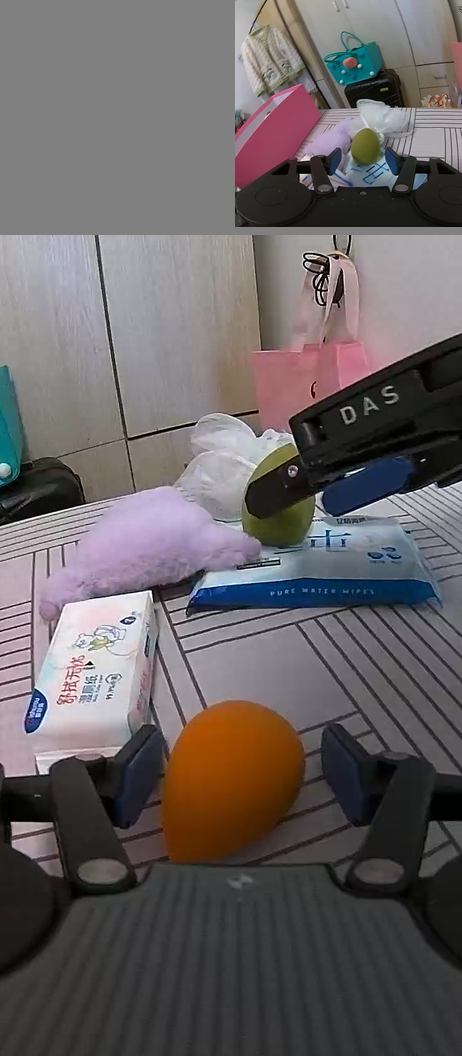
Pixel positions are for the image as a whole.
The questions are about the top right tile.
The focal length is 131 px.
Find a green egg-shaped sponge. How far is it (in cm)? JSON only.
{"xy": [365, 147], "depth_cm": 13.9}
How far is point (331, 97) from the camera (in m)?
1.384
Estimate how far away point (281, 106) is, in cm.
24.2
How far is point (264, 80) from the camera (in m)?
0.835
